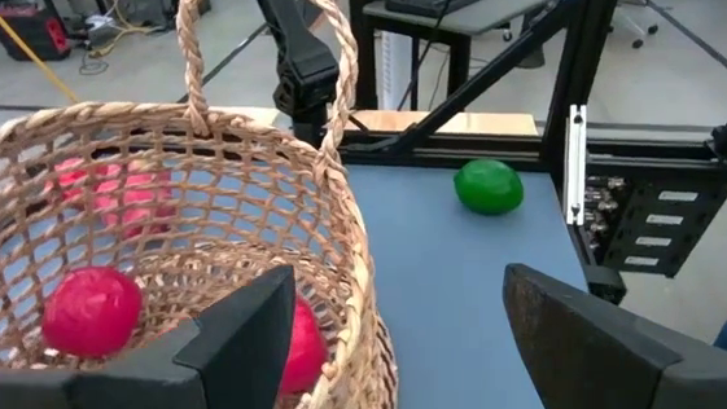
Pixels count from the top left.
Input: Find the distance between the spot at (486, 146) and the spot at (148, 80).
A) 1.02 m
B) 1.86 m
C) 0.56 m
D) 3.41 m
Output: D
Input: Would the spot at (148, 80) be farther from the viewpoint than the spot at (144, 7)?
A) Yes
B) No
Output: B
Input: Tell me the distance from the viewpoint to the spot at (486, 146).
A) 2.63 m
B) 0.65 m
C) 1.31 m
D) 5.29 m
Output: B
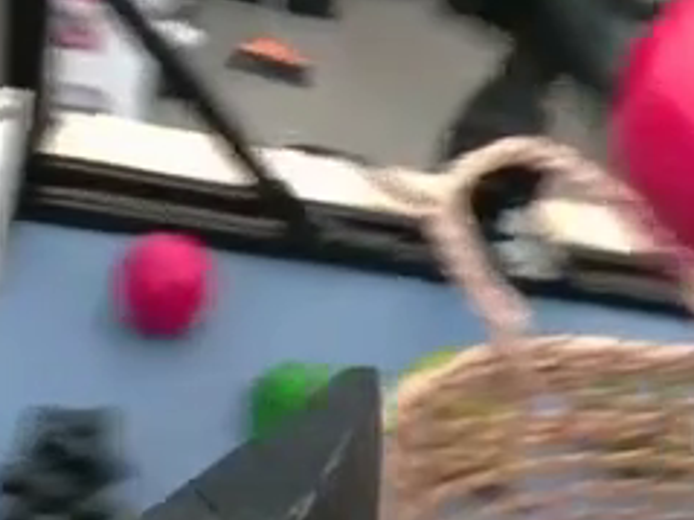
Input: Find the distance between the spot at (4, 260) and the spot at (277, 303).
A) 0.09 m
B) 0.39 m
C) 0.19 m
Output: C
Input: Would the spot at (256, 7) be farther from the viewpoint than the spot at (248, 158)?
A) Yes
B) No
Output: A
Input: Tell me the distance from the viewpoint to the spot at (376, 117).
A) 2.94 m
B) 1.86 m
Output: A
